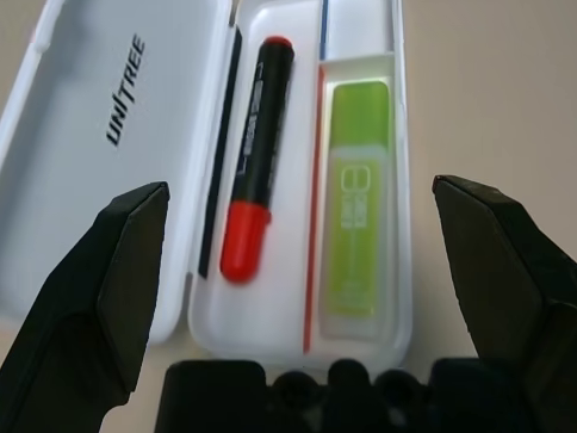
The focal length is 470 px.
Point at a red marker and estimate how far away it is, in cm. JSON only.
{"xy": [247, 212], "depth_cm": 19.8}
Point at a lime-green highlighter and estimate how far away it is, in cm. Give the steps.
Location: (355, 227)
Opposite edges: (352, 337), (359, 82)
Size in pixels = √((359 - 352)² + (337 - 82)²) = 255 px
True size ≈ 10.9 cm
Depth = focal length × true size / size in pixels = 470 × 10.9 / 255 = 20.1 cm
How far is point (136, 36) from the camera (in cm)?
19.9
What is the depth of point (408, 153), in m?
0.217
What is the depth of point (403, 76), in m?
0.229
